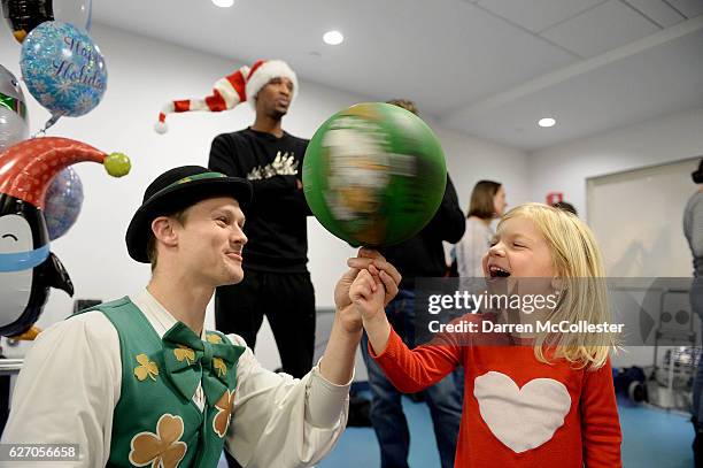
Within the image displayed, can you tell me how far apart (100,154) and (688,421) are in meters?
3.97

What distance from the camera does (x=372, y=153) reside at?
836 millimetres

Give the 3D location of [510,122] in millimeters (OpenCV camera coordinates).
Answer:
(1837, -1286, 5816)

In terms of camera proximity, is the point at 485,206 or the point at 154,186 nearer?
the point at 154,186

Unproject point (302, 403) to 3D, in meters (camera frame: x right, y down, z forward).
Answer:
(-0.10, 0.33, 0.99)

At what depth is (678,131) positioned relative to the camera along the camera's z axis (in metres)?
5.50

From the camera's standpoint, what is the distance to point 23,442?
715mm

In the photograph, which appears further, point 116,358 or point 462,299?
point 462,299

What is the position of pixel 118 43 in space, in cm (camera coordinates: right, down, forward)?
(-171, -141, 371)

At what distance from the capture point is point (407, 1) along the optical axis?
3438mm

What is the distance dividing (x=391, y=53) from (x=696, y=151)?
3.61m

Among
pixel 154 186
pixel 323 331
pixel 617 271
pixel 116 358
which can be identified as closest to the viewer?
pixel 116 358

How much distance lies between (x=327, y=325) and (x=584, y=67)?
3.24 meters

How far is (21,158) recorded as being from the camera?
4.64 feet

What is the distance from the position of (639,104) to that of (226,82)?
15.3ft

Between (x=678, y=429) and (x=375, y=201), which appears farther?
(x=678, y=429)

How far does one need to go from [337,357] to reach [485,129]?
18.1 ft

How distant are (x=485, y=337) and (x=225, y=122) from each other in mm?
3402

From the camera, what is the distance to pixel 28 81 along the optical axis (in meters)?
1.73

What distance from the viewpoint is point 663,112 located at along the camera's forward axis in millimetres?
5508

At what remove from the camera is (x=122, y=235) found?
3.66 m

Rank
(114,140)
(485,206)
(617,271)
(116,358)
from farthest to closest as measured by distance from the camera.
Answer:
(617,271), (114,140), (485,206), (116,358)

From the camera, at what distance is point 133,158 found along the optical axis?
3699 millimetres
